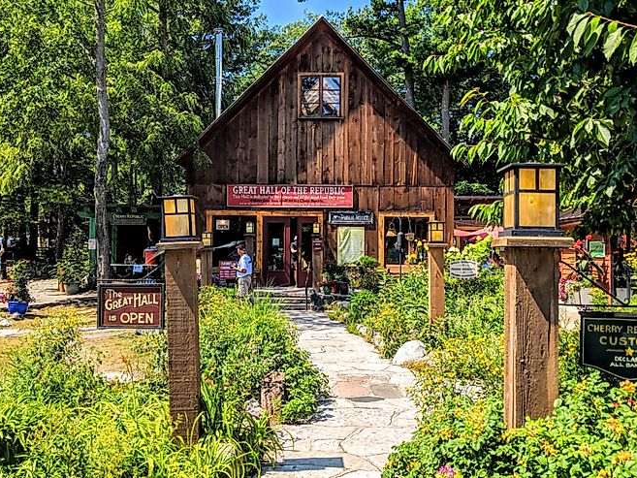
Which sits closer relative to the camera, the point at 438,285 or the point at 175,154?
the point at 438,285

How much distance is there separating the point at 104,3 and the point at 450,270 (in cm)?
1183

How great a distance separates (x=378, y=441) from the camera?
576cm

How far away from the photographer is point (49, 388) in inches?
217

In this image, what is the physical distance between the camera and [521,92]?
5.17 metres

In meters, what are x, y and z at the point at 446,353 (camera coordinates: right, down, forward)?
(1.48, 1.32, 7.46)

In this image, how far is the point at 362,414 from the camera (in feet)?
21.9

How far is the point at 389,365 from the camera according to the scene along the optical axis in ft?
30.7

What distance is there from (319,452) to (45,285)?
19479mm

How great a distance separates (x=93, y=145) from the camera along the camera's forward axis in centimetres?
1917

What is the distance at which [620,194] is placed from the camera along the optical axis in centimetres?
506

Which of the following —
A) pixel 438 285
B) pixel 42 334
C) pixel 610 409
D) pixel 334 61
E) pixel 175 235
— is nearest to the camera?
pixel 610 409

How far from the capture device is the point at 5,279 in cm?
2549

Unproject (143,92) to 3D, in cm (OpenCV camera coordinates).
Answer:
(-486, -406, 1810)

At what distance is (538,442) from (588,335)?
92cm

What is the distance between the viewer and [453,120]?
1424 inches

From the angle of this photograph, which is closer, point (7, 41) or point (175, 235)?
point (175, 235)

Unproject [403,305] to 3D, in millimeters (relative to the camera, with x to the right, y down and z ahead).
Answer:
(1471, 1152, 11138)

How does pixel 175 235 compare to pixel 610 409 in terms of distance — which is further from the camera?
pixel 175 235

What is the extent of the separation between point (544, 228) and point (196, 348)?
8.53ft

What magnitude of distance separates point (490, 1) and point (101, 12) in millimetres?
14173

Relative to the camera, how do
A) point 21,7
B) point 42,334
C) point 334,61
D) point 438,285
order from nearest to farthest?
point 42,334
point 438,285
point 21,7
point 334,61

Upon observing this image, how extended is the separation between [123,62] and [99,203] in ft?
13.2
